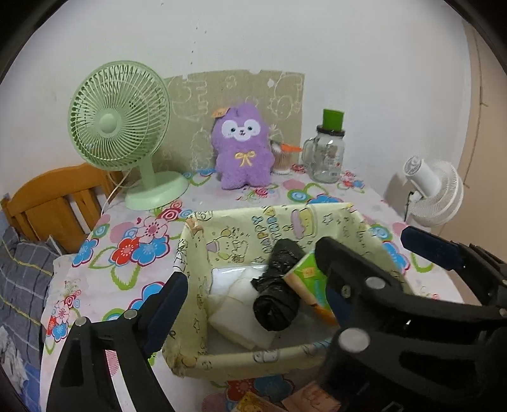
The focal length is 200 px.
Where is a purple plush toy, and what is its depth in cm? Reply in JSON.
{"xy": [242, 149], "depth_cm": 41.1}
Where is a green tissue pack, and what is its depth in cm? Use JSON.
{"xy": [308, 272], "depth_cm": 16.9}
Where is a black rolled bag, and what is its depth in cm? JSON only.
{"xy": [278, 285], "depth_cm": 17.7}
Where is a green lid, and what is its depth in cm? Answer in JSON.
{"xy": [332, 120], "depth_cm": 38.4}
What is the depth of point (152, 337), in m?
0.065
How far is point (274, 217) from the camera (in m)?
0.212
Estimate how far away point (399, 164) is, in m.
0.632
